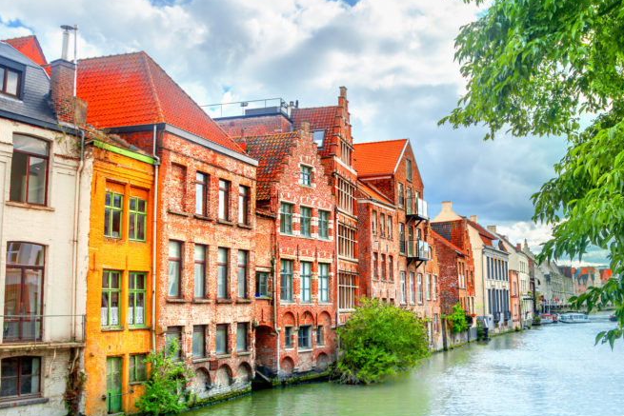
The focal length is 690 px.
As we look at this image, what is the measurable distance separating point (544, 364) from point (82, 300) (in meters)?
29.3

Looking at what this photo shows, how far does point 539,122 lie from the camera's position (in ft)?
25.2

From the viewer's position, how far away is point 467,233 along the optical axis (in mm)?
66854

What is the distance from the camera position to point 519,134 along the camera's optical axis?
7.80 meters

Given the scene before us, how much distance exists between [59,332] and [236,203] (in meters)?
9.50

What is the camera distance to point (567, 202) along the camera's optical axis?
680 cm

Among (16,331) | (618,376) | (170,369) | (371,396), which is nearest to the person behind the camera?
(16,331)

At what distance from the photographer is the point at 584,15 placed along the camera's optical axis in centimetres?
598

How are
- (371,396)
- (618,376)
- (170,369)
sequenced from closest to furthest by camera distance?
(170,369) → (371,396) → (618,376)

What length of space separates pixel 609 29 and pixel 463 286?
58.1m

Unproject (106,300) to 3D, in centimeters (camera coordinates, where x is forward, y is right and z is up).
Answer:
(2150, -623, -281)

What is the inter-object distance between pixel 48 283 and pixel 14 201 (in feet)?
7.98

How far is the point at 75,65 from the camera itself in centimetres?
2308

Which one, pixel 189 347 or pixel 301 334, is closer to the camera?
pixel 189 347

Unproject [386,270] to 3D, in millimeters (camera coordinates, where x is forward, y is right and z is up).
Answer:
(42942, 4678, -3945)

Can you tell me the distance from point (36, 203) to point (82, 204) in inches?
53.1

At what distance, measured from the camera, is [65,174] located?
66.9ft

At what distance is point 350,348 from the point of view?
3191cm

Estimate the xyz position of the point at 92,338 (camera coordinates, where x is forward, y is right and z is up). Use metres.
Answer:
(20.52, -6.33, -3.79)

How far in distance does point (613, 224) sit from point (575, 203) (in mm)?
939

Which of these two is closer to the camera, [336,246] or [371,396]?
[371,396]

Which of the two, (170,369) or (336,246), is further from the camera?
(336,246)

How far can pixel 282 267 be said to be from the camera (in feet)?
102
